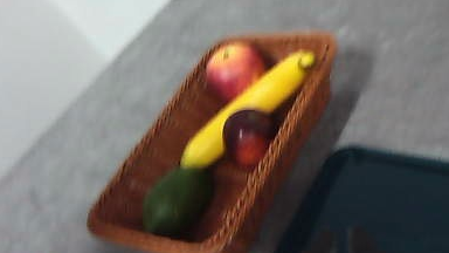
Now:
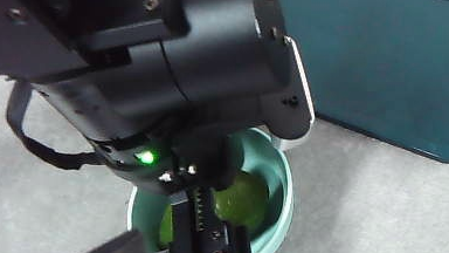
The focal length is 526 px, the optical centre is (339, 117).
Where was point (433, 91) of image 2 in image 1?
out of view
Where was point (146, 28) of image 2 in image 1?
moved
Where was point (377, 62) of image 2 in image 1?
out of view
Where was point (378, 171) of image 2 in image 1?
out of view
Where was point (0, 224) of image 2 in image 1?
out of view
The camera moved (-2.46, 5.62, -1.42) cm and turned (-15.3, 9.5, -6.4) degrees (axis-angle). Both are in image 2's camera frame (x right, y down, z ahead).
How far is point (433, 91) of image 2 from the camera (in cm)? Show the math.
In image 1: out of view, so can't triangulate
Depth by eye: about 44.0 cm
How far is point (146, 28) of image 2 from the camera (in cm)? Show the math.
In image 1: it moved, so can't triangulate
Depth by eye: about 20.3 cm
